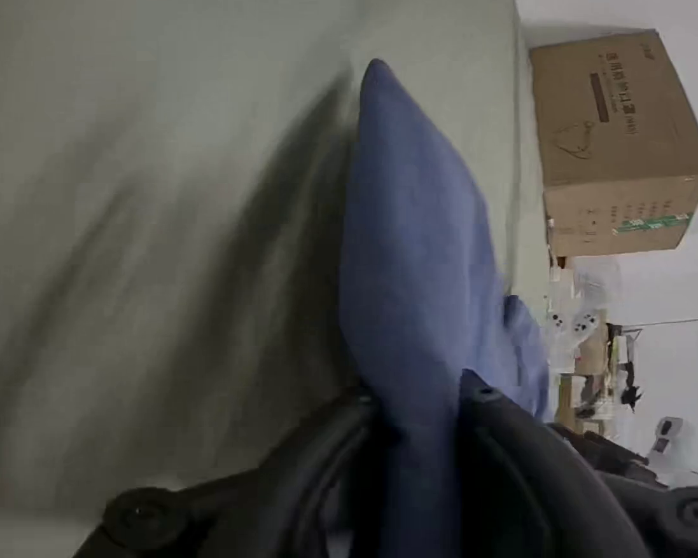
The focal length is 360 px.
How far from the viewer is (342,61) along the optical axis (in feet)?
0.429

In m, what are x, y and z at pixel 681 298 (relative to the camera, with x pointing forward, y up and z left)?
(2.217, -0.290, -2.806)

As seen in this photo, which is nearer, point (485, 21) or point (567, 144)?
point (485, 21)

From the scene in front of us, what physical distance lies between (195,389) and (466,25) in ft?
1.224

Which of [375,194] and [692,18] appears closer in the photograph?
[375,194]

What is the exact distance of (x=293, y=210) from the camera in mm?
114

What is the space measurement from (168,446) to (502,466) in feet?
0.250

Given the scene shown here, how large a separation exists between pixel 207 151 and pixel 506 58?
57.9 centimetres

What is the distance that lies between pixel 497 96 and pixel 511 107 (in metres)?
0.102

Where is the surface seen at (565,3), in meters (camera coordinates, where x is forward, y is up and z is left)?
(0.752, 0.856, -0.645)

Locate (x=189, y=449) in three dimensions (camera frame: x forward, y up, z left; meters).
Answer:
(0.082, -0.043, 0.042)

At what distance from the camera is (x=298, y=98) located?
112 millimetres

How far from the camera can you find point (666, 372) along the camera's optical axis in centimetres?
236.6

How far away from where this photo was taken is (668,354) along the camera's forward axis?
93.63 inches

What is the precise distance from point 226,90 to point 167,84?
0.019 m

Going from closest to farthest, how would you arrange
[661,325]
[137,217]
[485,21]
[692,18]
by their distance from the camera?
[137,217] → [485,21] → [692,18] → [661,325]

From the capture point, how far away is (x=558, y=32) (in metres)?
0.869

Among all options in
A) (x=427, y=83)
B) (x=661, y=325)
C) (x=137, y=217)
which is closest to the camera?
(x=137, y=217)

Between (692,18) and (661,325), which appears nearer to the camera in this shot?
(692,18)

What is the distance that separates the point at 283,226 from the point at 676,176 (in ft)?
3.254

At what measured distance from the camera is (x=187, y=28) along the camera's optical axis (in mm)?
73

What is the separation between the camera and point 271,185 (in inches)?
4.14

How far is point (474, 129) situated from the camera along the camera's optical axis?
0.947 feet
